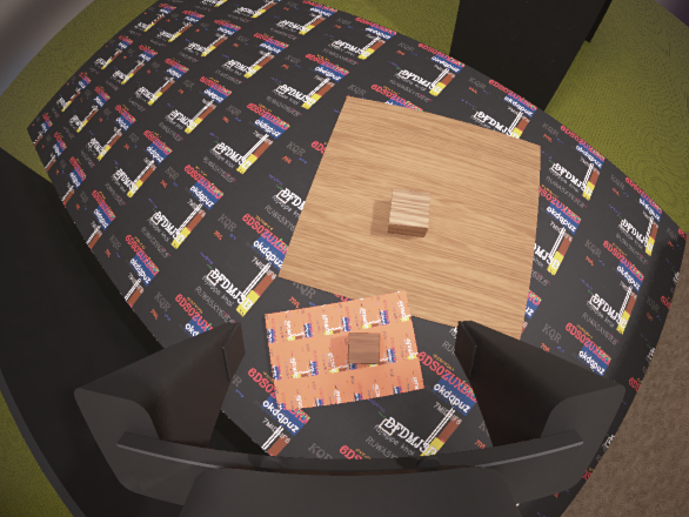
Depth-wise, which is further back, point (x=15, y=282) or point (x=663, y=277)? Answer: Point (x=663, y=277)
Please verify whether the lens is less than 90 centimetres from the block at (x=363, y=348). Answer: Yes
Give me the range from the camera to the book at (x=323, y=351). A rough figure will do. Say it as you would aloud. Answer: Forty-six centimetres
